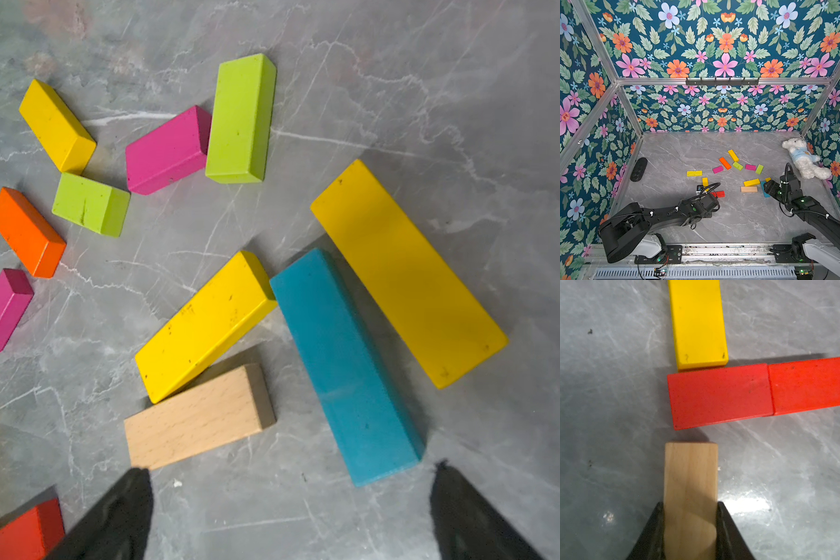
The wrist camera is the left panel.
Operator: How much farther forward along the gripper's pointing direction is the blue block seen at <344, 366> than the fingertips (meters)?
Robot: 0.061 meters
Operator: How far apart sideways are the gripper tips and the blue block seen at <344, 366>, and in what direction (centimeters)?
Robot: right: 2.8 centimeters
